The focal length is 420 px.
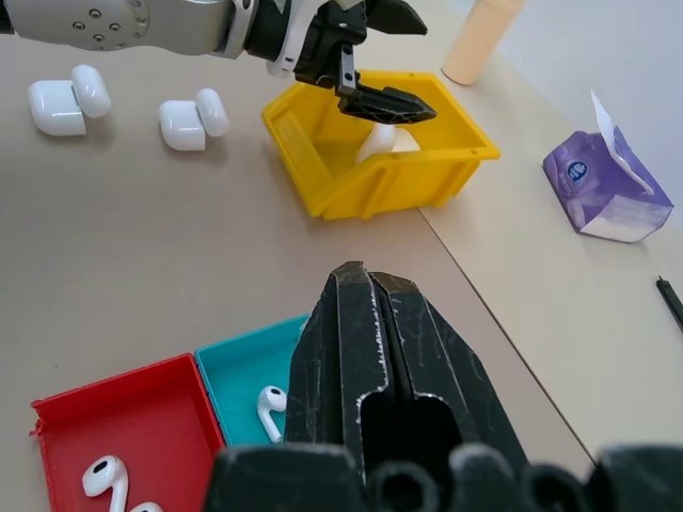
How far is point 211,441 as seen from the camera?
209 mm

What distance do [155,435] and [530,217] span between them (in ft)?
1.334

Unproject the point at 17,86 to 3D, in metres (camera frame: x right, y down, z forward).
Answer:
(-0.249, -0.132, 0.326)

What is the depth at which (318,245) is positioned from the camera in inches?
12.91

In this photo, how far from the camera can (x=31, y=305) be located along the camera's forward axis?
9.17 inches

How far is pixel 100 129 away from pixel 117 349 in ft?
0.621

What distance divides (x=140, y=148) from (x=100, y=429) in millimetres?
214

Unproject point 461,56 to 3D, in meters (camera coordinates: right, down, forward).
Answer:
(0.169, -0.271, 0.571)

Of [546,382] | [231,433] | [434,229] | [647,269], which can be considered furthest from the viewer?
[647,269]

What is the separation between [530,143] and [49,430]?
583 mm

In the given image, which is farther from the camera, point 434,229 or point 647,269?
point 647,269

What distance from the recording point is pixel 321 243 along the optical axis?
33.1cm

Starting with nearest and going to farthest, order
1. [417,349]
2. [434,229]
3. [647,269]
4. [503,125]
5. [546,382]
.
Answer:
[417,349], [546,382], [434,229], [647,269], [503,125]

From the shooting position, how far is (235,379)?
240mm

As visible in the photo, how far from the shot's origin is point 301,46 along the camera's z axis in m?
0.260

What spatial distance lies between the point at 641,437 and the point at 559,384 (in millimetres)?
70

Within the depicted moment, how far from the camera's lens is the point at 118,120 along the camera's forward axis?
1.117 feet

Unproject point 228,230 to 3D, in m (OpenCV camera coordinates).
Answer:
(-0.079, -0.018, 0.310)

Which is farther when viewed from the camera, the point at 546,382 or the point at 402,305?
the point at 546,382

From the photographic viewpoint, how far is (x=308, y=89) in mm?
350

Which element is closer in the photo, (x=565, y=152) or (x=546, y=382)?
(x=546, y=382)

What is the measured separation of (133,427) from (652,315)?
1.521ft

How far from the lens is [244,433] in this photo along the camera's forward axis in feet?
0.737
